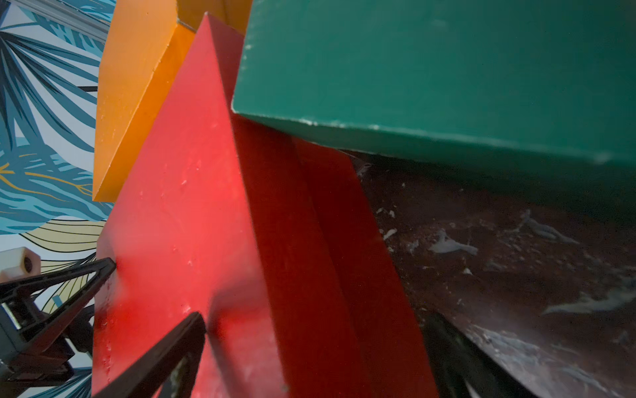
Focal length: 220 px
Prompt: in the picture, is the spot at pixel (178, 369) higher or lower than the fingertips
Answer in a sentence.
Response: The spot at pixel (178, 369) is lower in the picture.

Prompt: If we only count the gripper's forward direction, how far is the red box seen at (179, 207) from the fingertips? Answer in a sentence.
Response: Depth-wise, along the approach, the red box seen at (179, 207) lies in front of the fingers by 0.048m.

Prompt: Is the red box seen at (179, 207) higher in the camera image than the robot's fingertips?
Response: Yes.

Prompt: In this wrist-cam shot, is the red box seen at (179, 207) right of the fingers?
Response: No.

